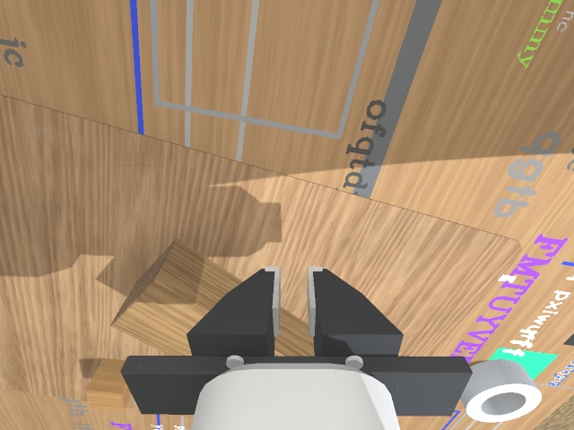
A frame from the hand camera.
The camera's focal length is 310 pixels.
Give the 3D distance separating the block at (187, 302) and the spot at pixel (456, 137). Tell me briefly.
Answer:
They're about 15.3 centimeters apart.
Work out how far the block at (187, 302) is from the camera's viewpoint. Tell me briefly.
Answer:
Looks like 15.5 centimeters.
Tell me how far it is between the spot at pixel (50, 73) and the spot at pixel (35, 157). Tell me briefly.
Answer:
approx 4.4 centimeters
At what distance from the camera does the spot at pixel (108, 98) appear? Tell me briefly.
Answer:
It's about 13.9 centimeters away.
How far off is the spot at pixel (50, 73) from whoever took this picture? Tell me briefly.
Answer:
It's about 13.4 centimeters away.
